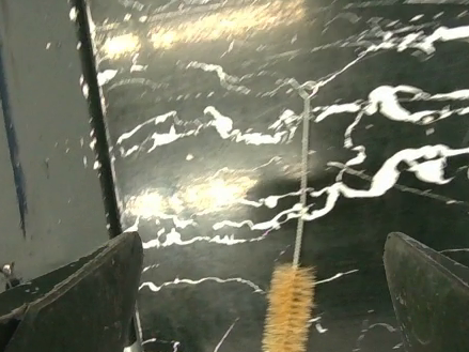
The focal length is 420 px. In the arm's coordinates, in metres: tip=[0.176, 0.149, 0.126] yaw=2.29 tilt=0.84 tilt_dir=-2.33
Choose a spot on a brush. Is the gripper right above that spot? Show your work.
Brush: at (292, 290)
Where the gripper would land: (284, 212)
Offset right in the picture ≈ 0.005 m
Offset up in the picture ≈ -0.049 m
Picture right, in the arm's axes = (cos(yaw), sin(yaw)) = (cos(2.29), sin(2.29)) = (-0.659, 0.752)
Picture up, in the arm's axes = (-sin(yaw), cos(yaw)) = (-0.752, -0.659)
Move = offset right × picture right + offset up × picture up = 0.005 × (-0.659, 0.752) + (-0.049) × (-0.752, -0.659) = (0.034, 0.036) m
Goal = tip + move = (0.176, 0.149) + (0.034, 0.036) = (0.210, 0.185) m
Length of the move = √(0.034² + 0.036²) = 0.050 m
Lined up (within 0.02 m)? 0.050 ≥ 0.02, so no
